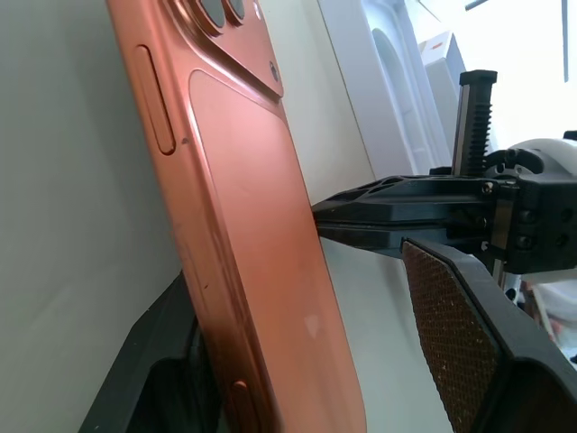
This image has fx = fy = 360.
Input: I'm checking: the spot at pixel (101, 239) further than 100 millimeters from the camera? Return a boolean.
Output: False
Input: Find the depth of the spot at pixel (57, 38). In millimetres, please.
Output: Depth: 81 millimeters.
Input: From the camera, how far is the spot at pixel (331, 152)? In millimetres, please.
Output: Close to 180 millimeters.
